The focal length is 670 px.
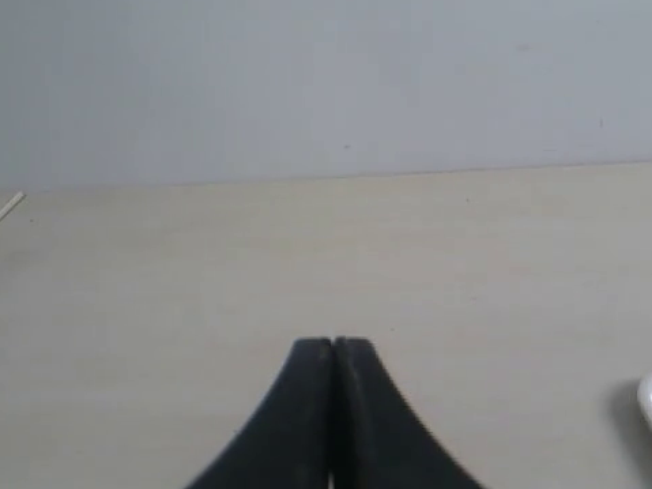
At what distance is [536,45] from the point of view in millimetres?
602

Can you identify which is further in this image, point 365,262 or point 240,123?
point 240,123

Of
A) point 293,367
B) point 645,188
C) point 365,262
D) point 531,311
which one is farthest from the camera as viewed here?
point 645,188

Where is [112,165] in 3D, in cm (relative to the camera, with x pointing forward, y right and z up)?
(68.9, -21.9, 8.1)

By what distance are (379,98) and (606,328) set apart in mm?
302

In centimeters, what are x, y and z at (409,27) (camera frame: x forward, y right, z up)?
(59.6, 7.5, 19.5)

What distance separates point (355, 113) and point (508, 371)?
31.4 centimetres

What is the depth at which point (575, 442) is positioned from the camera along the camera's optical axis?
0.372 metres

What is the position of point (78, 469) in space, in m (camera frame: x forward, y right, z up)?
(0.384, -0.137, -0.124)

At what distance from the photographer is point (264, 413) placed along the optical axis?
9.0cm

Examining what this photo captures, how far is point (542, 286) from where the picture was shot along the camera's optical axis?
499 millimetres

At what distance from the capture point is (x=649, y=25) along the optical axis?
1.932 feet

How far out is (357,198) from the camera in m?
0.651

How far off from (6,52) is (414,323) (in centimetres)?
45.3

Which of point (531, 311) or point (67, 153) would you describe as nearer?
point (531, 311)

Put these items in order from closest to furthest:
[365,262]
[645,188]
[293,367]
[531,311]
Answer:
[293,367] < [531,311] < [365,262] < [645,188]

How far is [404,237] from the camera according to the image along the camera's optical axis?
57.6cm

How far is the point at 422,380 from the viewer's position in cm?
42.3

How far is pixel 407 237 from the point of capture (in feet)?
1.891

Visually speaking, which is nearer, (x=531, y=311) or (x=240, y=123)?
(x=531, y=311)

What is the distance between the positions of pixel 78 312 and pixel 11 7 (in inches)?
11.42

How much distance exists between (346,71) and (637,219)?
28.8 cm

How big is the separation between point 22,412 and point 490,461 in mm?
284
